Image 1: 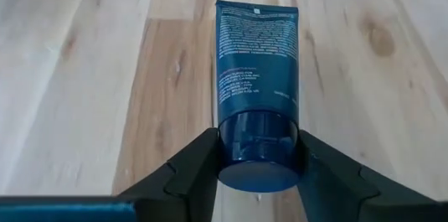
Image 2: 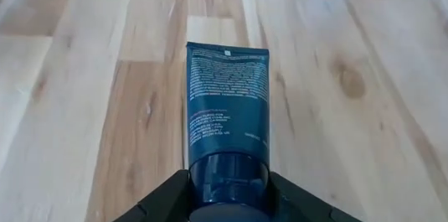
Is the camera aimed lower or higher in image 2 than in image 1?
higher
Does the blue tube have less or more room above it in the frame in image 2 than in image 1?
more
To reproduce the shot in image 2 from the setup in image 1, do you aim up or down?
up
